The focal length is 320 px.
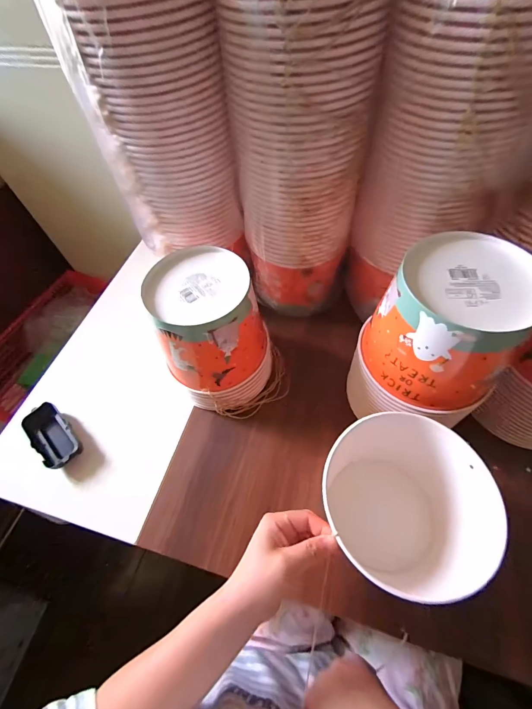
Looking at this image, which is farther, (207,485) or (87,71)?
(207,485)

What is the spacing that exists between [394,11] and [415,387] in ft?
1.15

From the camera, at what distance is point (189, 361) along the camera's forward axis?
407mm

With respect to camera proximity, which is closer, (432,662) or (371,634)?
(432,662)

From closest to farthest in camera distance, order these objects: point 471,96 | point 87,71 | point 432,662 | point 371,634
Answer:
point 471,96, point 87,71, point 432,662, point 371,634

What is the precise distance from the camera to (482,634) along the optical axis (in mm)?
434

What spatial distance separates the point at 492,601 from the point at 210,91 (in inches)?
29.34

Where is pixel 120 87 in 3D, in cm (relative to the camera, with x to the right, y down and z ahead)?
(-15.0, -27.5, 32.9)

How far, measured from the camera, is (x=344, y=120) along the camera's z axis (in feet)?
1.12

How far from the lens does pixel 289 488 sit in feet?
1.46

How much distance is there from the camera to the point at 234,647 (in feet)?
0.95

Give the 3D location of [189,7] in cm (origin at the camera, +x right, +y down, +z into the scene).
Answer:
(-7.3, -33.0, 30.5)

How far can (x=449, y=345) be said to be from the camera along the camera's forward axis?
0.952 ft

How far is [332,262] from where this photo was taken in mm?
506

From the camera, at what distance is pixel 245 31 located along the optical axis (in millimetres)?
282

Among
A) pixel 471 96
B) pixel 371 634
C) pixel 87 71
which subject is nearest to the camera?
pixel 471 96

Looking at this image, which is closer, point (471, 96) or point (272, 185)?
point (471, 96)

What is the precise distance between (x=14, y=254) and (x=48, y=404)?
74.3 cm

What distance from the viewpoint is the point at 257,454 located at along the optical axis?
472 millimetres

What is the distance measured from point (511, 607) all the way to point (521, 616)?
0.043 feet

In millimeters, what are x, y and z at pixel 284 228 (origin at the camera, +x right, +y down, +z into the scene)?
(25, -170, 429)

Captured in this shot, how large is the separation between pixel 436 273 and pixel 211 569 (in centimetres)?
42.9

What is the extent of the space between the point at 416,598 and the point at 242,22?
0.52m
